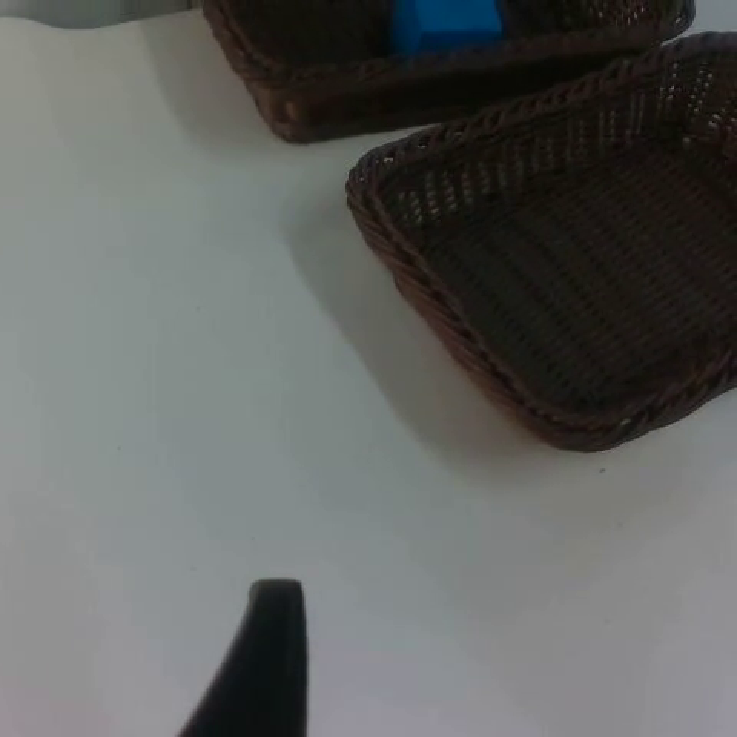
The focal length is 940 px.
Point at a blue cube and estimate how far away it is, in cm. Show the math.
Location: (447, 23)
Edge pixels: (392, 29), (501, 29)
Span in the image = 501 - 392 = 109 px
Real span ≈ 6.5 cm
Distance from the camera = focal length * real span / span in the image = 940 * 6.5 / 109 = 56.1 cm
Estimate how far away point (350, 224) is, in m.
0.545
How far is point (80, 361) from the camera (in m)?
0.480
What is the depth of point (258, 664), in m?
0.094
